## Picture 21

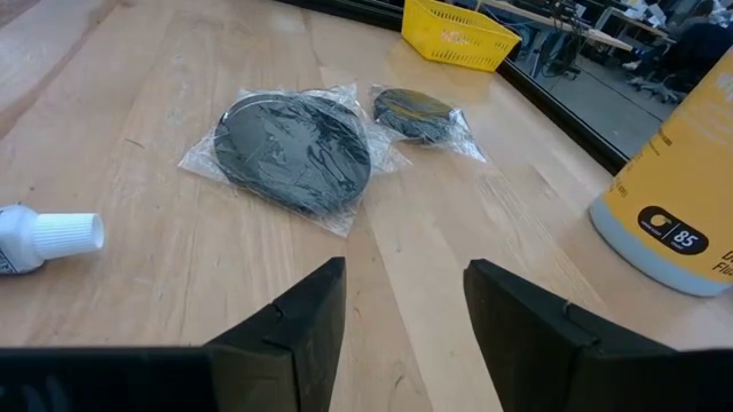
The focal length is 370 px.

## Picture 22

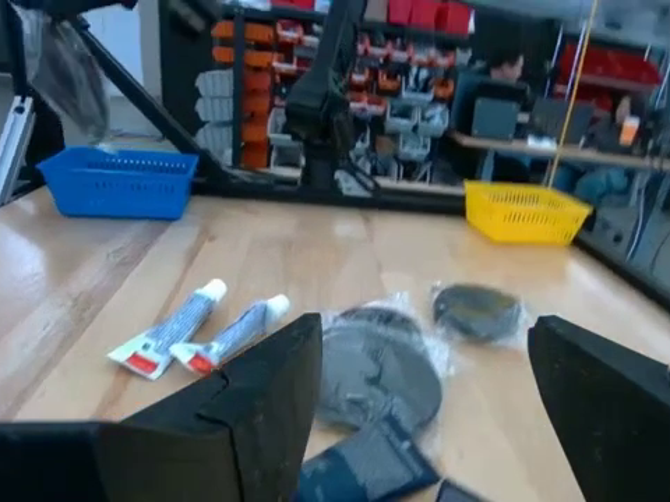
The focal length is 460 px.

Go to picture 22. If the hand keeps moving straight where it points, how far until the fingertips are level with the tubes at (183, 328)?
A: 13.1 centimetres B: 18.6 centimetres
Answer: B
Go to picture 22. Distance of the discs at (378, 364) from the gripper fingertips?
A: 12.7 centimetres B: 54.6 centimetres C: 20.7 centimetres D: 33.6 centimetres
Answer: C
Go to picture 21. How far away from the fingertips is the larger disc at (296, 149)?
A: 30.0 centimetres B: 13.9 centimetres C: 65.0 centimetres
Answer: B
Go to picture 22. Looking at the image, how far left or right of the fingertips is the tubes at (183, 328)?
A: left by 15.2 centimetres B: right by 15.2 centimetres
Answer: A
